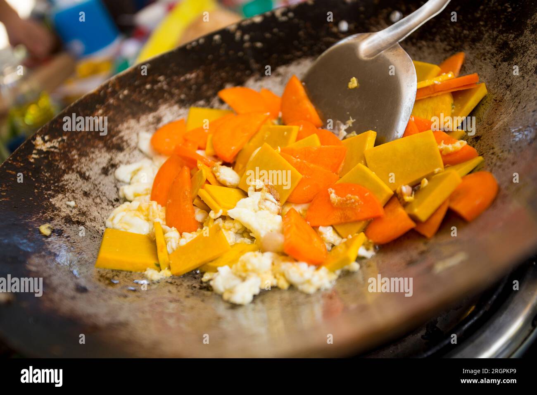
Q1. How far into the scene is the yellow pumpkin piece at 405,159, counting from the camera?
a) 0.639 m
b) 0.312 m
A1. b) 0.312 m

Q2. Measure how far the sliced carrot at 343,205 and the yellow pumpkin piece at 405,159 are from each other.
a) 0.065 m
b) 0.047 m
c) 0.092 m
A2. b) 0.047 m

Q3. Quick one: depth of the sliced carrot at 343,205?
a) 0.307 m
b) 0.191 m
A3. a) 0.307 m

Q4. The point at 533,308 — depth?
a) 0.593 m
b) 0.277 m
c) 1.268 m
d) 0.130 m
A4. b) 0.277 m

Q5. Of the point at 153,272 and the point at 132,190, which is a longer way from the camera?
a) the point at 153,272
b) the point at 132,190
A5. b) the point at 132,190

